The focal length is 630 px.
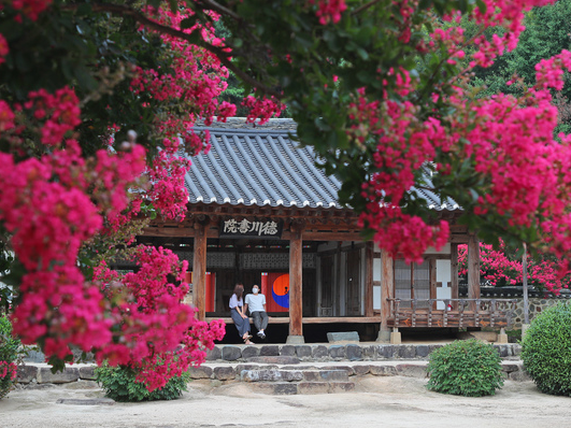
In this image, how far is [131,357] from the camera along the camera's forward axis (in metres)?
3.56

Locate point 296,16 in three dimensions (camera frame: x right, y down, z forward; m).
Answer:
(0.04, -0.71, 2.26)

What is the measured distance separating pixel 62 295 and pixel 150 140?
1.77 m

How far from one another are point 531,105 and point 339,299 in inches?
627

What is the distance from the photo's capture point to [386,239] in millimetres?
2630

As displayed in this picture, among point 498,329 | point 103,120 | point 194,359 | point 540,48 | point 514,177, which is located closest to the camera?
point 514,177

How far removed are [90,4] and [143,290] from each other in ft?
6.40

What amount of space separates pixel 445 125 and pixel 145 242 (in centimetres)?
1478

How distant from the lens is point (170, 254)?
14.5 feet

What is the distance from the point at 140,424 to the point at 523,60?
23479 mm

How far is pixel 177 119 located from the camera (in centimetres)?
378

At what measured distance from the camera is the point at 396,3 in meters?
2.48

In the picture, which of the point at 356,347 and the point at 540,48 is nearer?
the point at 356,347

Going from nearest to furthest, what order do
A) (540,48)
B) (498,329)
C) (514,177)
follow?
1. (514,177)
2. (498,329)
3. (540,48)

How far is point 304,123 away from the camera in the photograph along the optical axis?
2.48 meters

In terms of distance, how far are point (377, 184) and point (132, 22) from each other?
1882mm

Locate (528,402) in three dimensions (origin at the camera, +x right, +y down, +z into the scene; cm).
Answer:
(414, 322, 1068)

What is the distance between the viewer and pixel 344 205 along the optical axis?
305cm

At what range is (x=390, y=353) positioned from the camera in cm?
1422

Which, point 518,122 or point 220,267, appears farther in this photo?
point 220,267

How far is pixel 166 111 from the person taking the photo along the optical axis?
12.2ft

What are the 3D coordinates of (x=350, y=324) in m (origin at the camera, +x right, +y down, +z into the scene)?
(1.86, 3.17, 18.18)

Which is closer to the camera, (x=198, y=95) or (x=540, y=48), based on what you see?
(x=198, y=95)
